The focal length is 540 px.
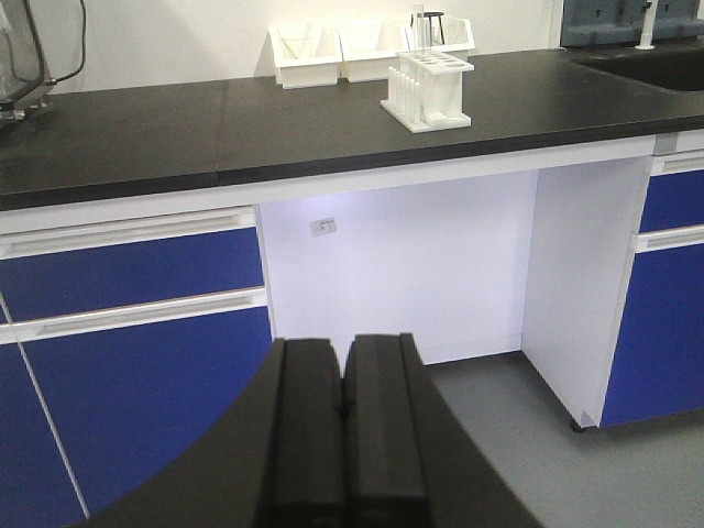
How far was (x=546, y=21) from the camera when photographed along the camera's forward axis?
1528mm

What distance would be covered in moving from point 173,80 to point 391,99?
2.239 ft

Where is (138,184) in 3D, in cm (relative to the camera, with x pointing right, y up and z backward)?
(-29.0, 8.2, -78.0)

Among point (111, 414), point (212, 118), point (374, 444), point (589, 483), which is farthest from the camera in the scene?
point (589, 483)

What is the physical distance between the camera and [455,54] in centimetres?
129.9

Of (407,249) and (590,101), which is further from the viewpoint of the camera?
(407,249)

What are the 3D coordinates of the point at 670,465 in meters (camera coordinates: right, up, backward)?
(0.715, -0.487, -1.183)

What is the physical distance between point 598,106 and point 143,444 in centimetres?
102.1

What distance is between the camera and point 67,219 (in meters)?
0.796

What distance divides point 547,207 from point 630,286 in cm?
30.8

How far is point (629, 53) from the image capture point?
139.4cm

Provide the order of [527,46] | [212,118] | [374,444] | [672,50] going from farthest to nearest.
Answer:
[527,46], [672,50], [212,118], [374,444]

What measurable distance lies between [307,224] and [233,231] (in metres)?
0.418

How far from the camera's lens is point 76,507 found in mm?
1041

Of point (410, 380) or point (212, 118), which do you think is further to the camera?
point (212, 118)

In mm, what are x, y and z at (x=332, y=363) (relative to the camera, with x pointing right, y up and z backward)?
(-1, -24, -106)

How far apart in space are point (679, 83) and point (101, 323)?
4.856 ft

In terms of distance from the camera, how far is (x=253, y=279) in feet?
2.955

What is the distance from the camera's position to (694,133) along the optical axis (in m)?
0.904

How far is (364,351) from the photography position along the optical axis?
105mm

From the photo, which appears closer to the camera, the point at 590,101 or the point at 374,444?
the point at 374,444

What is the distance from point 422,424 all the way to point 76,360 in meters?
0.951

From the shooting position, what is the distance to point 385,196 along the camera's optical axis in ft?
4.151
